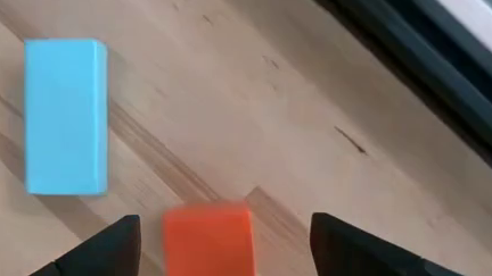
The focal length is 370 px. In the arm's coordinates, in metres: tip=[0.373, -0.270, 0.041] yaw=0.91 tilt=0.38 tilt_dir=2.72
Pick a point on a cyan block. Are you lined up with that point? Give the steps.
Cyan block: pixel (65, 92)
Spot straight below the gripper: (231, 220)
Error right in the picture ≈ -0.064 m
Error up in the picture ≈ 0.046 m
Picture right, in the arm's axes = (cos(yaw), sin(yaw)) = (cos(0.91), sin(0.91)) = (0.614, 0.790)
Picture up, in the arm's axes = (-sin(yaw), cos(yaw)) = (-0.790, 0.614)
Move = error right × picture right + error up × picture up = -0.064 × (0.614, 0.790) + 0.046 × (-0.790, 0.614) = (-0.076, -0.022) m
New position = tip + move = (0.373, -0.270) + (-0.076, -0.022) = (0.297, -0.292) m
Length of the move = √((-0.076)² + (-0.022)²) = 0.079 m
Lined up (within 0.02 m)? 0.079 ≥ 0.02, so no
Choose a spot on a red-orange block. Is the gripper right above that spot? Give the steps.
Red-orange block: pixel (206, 228)
Spot straight below the gripper: (231, 220)
Error right in the picture ≈ -0.009 m
Error up in the picture ≈ -0.003 m
Picture right, in the arm's axes = (cos(yaw), sin(yaw)) = (cos(0.91), sin(0.91)) = (0.614, 0.790)
Picture up, in the arm's axes = (-sin(yaw), cos(yaw)) = (-0.790, 0.614)
Move = error right × picture right + error up × picture up = -0.009 × (0.614, 0.790) + (-0.003) × (-0.790, 0.614) = (-0.003, -0.009) m
New position = tip + move = (0.373, -0.270) + (-0.003, -0.009) = (0.370, -0.279) m
Length of the move = √((-0.003)² + (-0.009)²) = 0.009 m
Lined up (within 0.02 m)? 0.009 < 0.02, so yes
